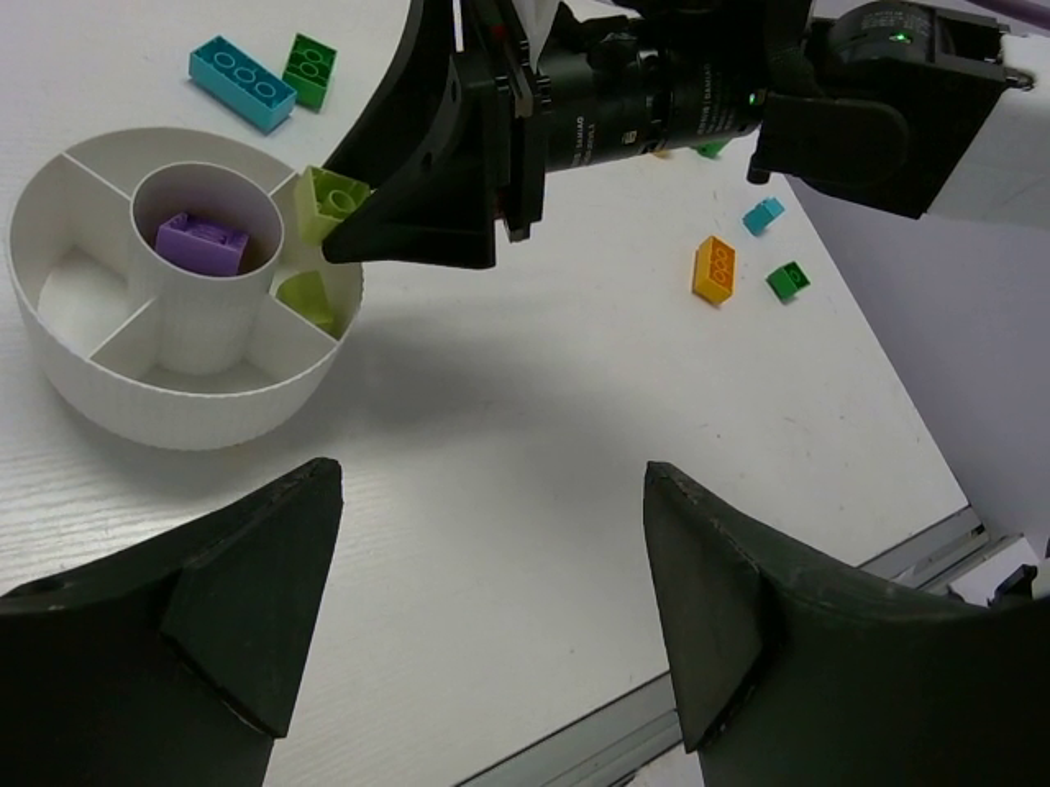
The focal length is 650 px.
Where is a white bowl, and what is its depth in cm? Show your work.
Position in the image: (133, 340)
Endpoints: (80, 142), (276, 426)
Apparent size = √((276 - 80)² + (426 - 142)²) = 345 px
True size ≈ 15.7 cm
Depth = focal length × true size / apparent size = 650 × 15.7 / 345 = 29.6 cm
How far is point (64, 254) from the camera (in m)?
0.329
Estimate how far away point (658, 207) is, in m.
0.653
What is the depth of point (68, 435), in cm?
32.2
